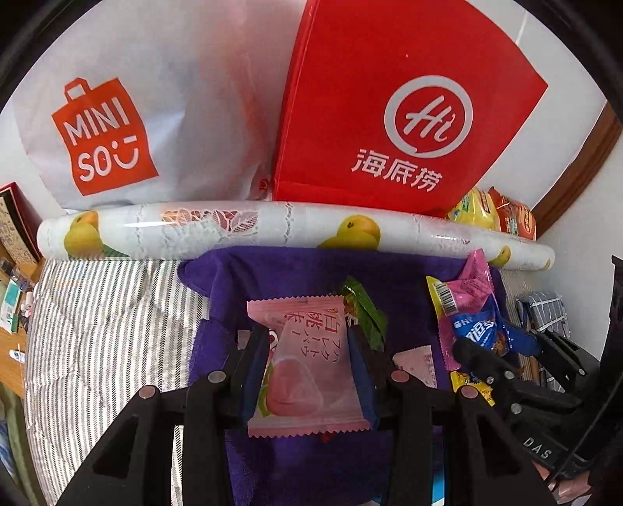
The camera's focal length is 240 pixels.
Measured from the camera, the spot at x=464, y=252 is 23.1 cm away.
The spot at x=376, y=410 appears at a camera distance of 6.5 cm.
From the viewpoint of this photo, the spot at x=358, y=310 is 15.4 cm away.
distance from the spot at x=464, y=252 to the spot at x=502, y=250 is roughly 9.2 cm
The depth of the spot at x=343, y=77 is 12.3 cm.
